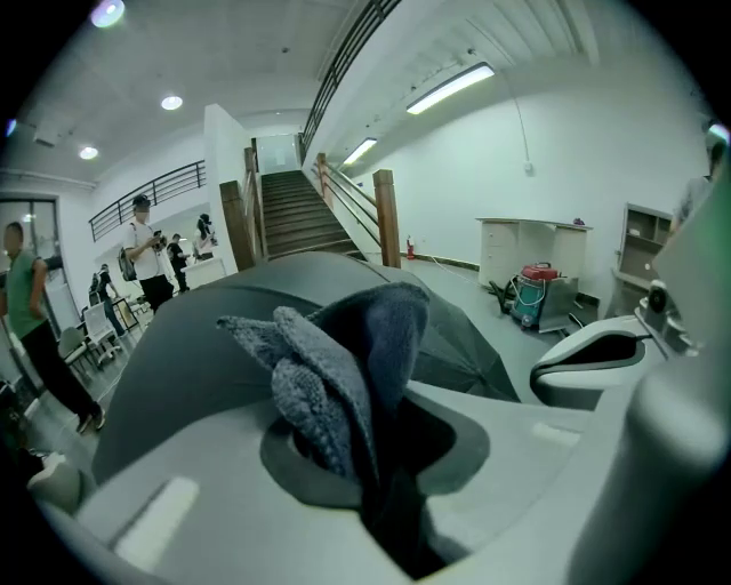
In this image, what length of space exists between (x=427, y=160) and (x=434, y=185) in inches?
16.86

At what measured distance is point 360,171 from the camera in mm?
3776

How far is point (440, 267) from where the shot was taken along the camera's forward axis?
258.4 cm

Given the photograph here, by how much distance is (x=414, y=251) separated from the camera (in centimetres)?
322.4

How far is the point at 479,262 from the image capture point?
2162mm

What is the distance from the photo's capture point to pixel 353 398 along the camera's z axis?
0.075 m

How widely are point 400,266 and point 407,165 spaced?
2.136 metres

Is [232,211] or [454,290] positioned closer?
[232,211]

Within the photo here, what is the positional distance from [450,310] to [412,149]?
10.589ft

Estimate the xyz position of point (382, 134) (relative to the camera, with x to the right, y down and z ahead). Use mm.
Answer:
(270, -3047, 2581)

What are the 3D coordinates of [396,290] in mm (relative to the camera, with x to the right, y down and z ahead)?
(14, -2, 84)

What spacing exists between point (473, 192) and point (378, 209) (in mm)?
1365

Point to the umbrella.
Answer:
(171, 354)

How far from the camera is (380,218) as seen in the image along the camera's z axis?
65.46 inches

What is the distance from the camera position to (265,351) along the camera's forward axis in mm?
77

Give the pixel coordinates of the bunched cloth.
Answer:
(344, 366)

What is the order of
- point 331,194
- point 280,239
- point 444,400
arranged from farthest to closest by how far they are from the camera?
point 331,194 → point 280,239 → point 444,400

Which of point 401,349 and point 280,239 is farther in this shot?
point 280,239

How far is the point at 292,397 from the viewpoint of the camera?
69 millimetres
